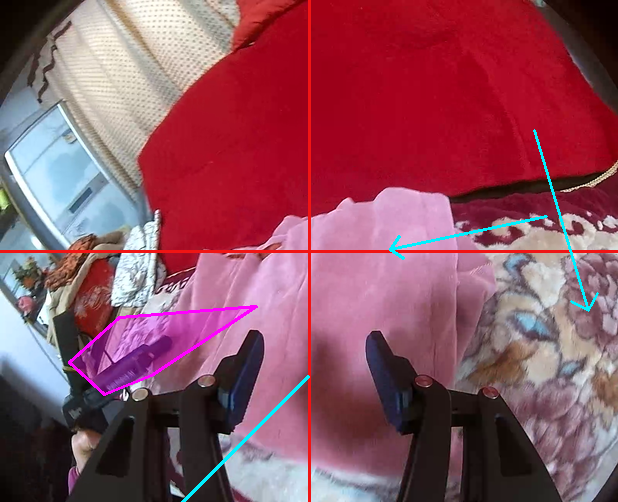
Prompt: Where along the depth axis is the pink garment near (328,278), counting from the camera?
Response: 206 mm

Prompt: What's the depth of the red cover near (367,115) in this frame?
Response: 312 mm

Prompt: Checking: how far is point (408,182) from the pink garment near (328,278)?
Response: 217 mm

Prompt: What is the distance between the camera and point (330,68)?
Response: 307 mm

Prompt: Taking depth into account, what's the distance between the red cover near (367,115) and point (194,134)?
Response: 470 mm

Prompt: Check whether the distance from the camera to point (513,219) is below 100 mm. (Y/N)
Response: N

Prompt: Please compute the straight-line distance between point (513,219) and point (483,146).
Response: 118 mm

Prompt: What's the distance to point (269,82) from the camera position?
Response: 368 mm

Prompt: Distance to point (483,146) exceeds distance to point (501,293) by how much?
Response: 72 mm

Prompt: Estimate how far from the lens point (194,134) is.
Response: 505 mm

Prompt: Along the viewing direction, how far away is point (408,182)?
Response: 314 mm

